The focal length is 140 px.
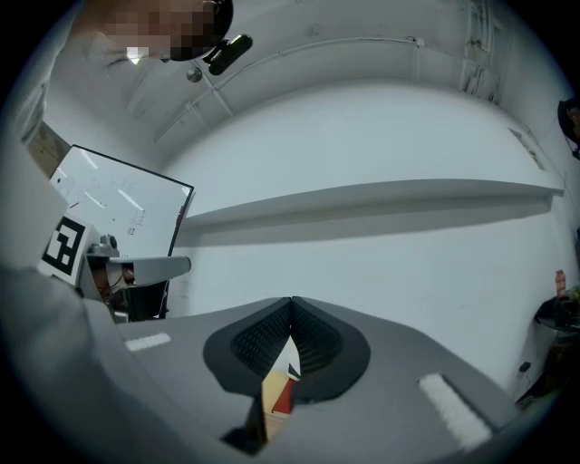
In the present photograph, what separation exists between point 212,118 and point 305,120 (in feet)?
5.45

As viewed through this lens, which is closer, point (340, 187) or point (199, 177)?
point (340, 187)

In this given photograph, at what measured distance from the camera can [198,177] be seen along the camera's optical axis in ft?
3.16

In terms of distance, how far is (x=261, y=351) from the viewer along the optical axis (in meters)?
0.07

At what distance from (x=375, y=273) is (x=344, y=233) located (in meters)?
0.21

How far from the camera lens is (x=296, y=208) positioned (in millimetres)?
654

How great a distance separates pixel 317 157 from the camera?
591mm

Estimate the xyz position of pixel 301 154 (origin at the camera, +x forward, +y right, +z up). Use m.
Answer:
(0.633, 0.049, 0.377)

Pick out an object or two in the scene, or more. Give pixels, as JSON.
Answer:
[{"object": "whiteboard", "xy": [119, 204]}]

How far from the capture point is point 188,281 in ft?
2.56

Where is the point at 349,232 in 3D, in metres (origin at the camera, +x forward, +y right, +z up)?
(0.573, 0.253, -0.011)

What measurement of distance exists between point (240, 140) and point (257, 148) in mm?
327

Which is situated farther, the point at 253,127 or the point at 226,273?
the point at 253,127

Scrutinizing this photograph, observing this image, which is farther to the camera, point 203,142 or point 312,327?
point 203,142

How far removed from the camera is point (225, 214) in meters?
0.73

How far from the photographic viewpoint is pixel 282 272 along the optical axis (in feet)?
1.99

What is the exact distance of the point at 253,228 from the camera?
75.2 centimetres

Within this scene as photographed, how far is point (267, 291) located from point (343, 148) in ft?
2.48
